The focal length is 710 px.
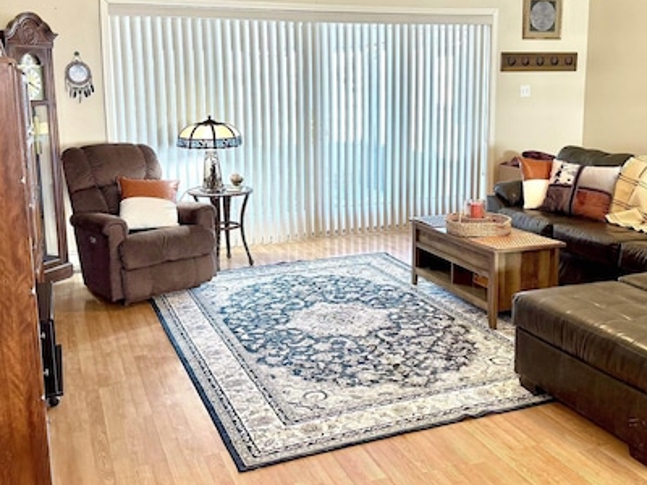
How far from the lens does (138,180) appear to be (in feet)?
16.6

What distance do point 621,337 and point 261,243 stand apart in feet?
12.6

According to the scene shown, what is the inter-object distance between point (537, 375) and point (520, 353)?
135 mm

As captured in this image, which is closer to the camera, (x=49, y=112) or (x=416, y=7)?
(x=49, y=112)

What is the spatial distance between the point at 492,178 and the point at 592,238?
254cm

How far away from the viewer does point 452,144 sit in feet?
22.1

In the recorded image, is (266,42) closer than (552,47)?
Yes

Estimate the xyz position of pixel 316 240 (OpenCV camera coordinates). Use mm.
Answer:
(-60, -27, 6293)

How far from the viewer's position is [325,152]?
245 inches

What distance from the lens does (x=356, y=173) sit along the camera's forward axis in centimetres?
640

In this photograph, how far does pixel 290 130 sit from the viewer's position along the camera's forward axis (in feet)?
19.8

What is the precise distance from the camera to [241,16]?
5.67 metres

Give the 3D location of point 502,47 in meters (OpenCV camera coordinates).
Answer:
(1.71, -1.86, 6.64)

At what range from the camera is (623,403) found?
2703 millimetres

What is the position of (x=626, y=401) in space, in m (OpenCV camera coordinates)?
(1.14, 0.59, 2.68)

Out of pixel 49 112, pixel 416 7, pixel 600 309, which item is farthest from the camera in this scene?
pixel 416 7

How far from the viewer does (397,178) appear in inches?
260

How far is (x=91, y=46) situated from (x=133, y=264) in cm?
190

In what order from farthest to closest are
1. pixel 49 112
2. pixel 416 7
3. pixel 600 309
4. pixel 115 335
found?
pixel 416 7, pixel 49 112, pixel 115 335, pixel 600 309

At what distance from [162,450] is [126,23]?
362cm

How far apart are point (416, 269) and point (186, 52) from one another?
2.51 meters

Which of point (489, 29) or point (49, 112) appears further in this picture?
point (489, 29)

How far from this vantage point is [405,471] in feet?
8.81
